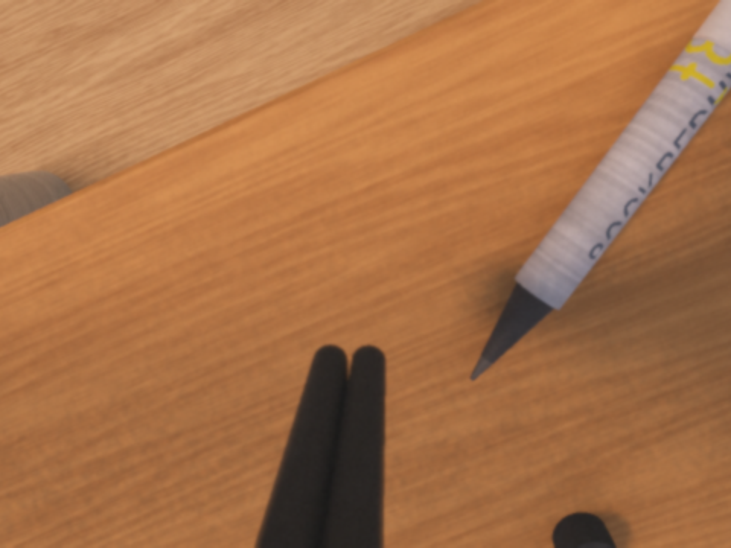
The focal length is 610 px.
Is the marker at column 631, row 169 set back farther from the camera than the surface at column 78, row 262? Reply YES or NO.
NO

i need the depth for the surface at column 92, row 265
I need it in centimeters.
Roughly 20.0 centimeters from the viewpoint.

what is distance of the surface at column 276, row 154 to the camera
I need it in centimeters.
The surface at column 276, row 154 sits about 18.8 centimeters away.

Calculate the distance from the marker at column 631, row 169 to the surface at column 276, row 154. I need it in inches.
4.1 inches

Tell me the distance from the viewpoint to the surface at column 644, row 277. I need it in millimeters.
About 192 millimeters from the camera.

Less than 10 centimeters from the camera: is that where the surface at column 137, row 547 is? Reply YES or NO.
NO

